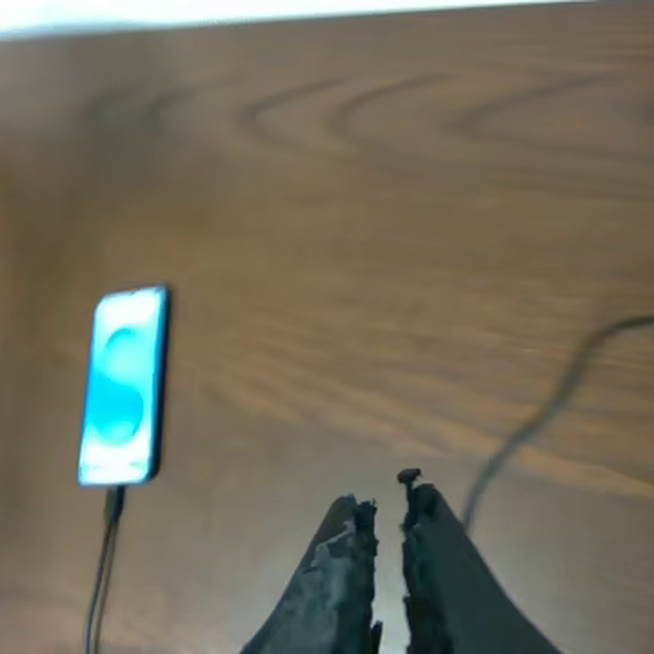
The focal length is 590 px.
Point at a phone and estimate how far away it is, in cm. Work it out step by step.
Pixel: (131, 315)
Opposite edges: (117, 484), (129, 292)
Apparent size = √((129 - 117)² + (484 - 292)²) = 192 px
Actual size ≈ 15.8 cm
Depth = focal length × actual size / apparent size = 590 × 15.8 / 192 = 48.6 cm
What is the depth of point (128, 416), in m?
0.469
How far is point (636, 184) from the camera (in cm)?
38.7
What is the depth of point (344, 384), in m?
0.422
